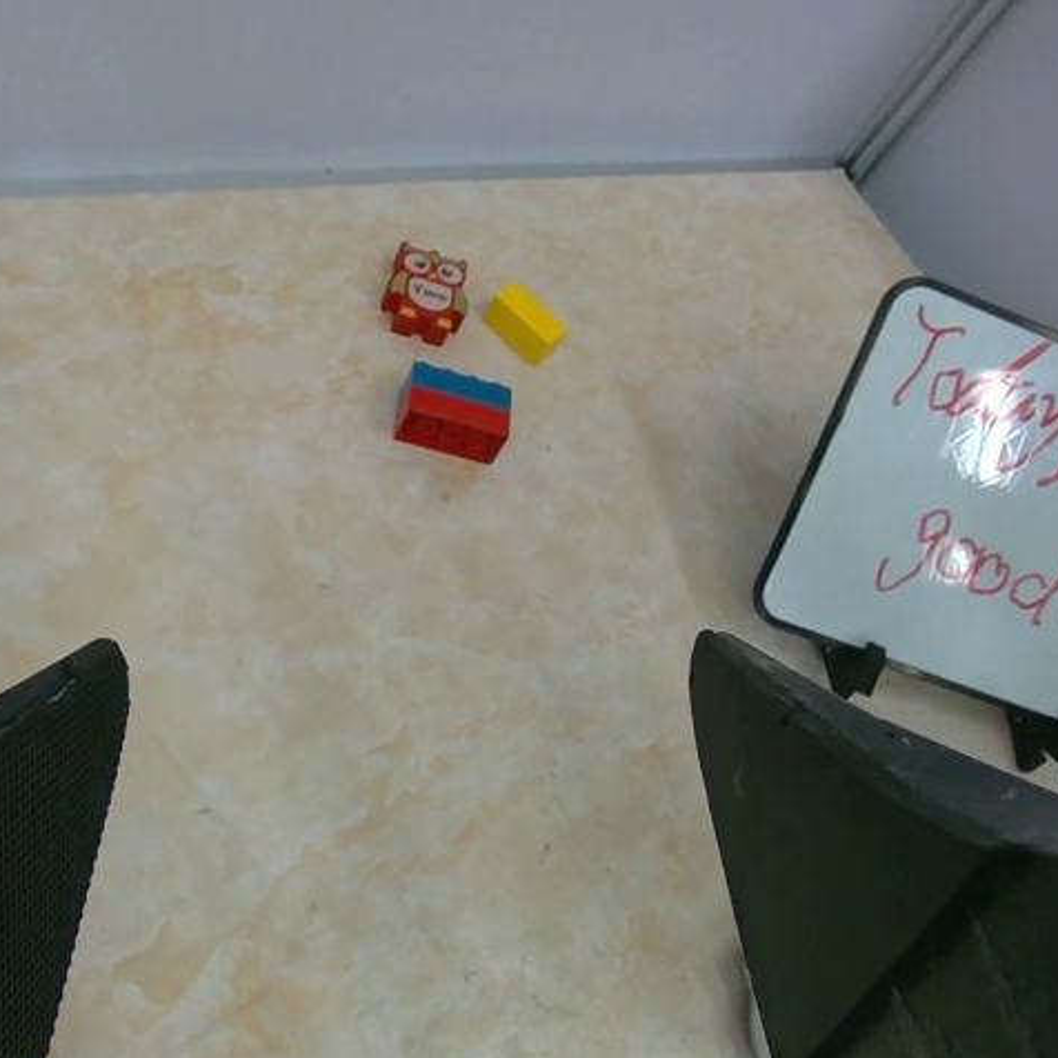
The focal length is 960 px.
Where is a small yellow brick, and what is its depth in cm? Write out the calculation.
Location: (521, 321)
Opposite edges: (497, 296), (552, 351)
Apparent size = √((552 - 497)² + (351 - 296)²) = 78 px
Actual size ≈ 5.2 cm
Depth = focal length · actual size / apparent size = 960 · 5.2 / 78 = 64.0 cm
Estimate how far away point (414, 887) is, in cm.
45.1
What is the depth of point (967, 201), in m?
0.875
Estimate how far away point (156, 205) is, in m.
0.625
